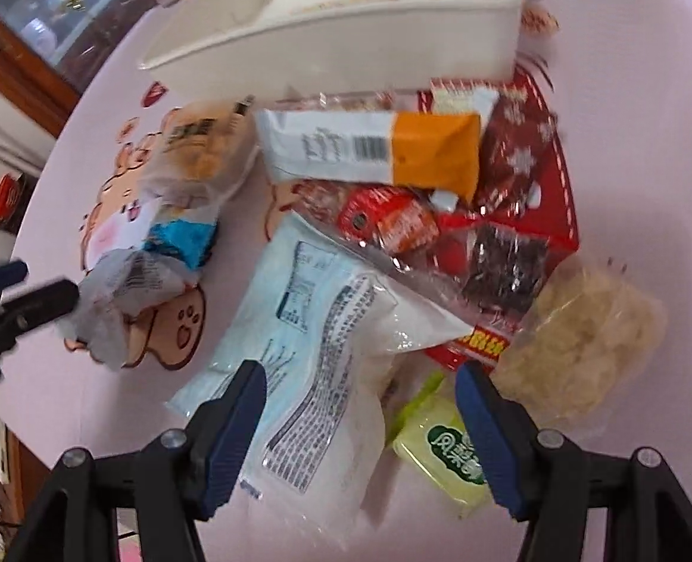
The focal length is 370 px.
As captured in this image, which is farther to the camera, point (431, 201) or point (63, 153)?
point (63, 153)

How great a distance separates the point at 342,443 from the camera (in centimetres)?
14.2

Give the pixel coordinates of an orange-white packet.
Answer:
(376, 147)

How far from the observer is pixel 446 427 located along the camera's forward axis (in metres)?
0.157

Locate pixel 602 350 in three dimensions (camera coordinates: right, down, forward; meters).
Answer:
(0.115, 0.032, 0.132)

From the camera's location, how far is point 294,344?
178 millimetres

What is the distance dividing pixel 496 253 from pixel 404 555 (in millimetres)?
168

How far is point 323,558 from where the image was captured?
0.540ft

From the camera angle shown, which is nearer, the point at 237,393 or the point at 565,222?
the point at 237,393

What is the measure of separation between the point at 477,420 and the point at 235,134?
229 millimetres

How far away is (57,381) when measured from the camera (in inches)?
10.92

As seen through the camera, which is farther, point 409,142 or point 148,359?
point 148,359

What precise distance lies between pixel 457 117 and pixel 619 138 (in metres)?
0.138

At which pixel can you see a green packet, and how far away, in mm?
(442, 450), 153 mm

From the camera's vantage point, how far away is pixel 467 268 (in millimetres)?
176

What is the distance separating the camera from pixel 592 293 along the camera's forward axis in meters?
0.142

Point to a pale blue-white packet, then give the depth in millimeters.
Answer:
(312, 355), 164 millimeters

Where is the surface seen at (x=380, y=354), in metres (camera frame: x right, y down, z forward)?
(0.015, 0.032, 0.155)

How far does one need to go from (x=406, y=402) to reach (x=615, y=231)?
157 mm

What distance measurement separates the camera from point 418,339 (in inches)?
6.08
